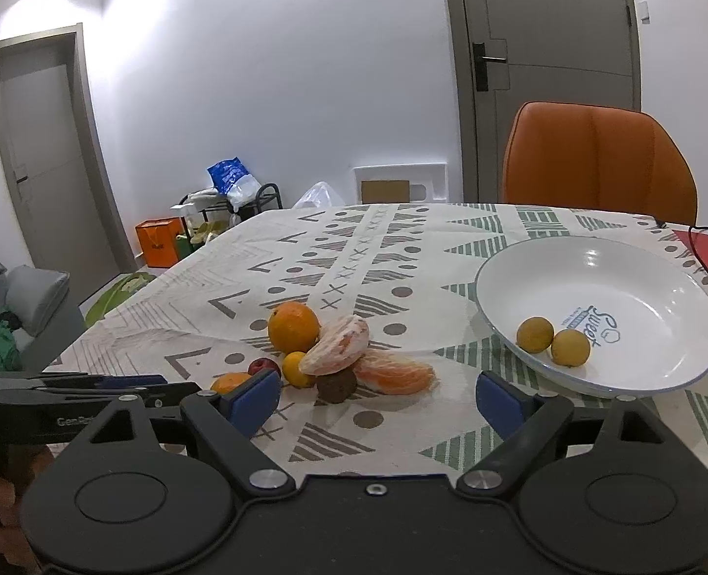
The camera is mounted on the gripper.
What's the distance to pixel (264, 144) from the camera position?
187.1 cm or so.
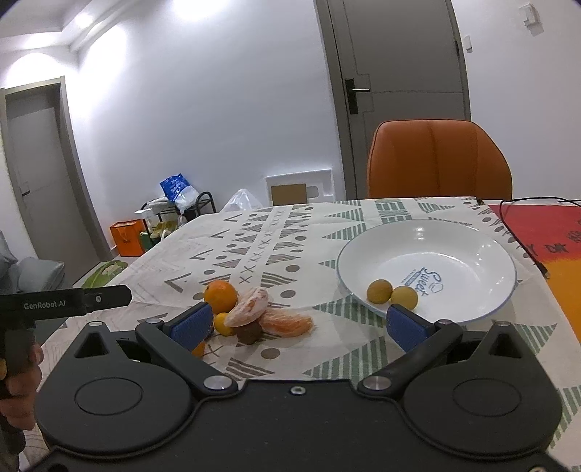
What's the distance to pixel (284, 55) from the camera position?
144.2 cm or so.
